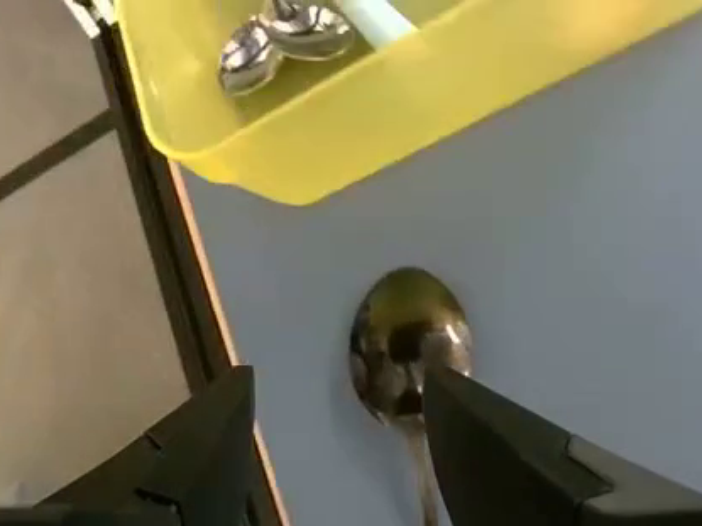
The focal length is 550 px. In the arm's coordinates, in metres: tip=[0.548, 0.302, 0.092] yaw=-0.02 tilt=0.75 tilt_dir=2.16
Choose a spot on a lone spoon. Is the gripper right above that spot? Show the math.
Lone spoon: at (405, 354)
Spot straight below the gripper: (439, 410)
Error right in the image ≈ -0.007 m
Error up in the image ≈ 0.017 m
Image right, in the arm's axes = (cos(yaw), sin(yaw)) = (cos(-0.02), sin(-0.02)) = (1.000, -0.020)
Image up, in the arm's axes = (-sin(yaw), cos(yaw)) = (0.020, 1.000)
Move = error right × image right + error up × image up = -0.007 × (1.000, -0.020) + 0.017 × (0.020, 1.000) = (-0.007, 0.017) m
New position = tip + move = (0.548, 0.302) + (-0.007, 0.017) = (0.541, 0.319) m
Length of the move = √((-0.007)² + 0.017²) = 0.018 m
Lined up (within 0.02 m)? 0.018 < 0.02, so yes
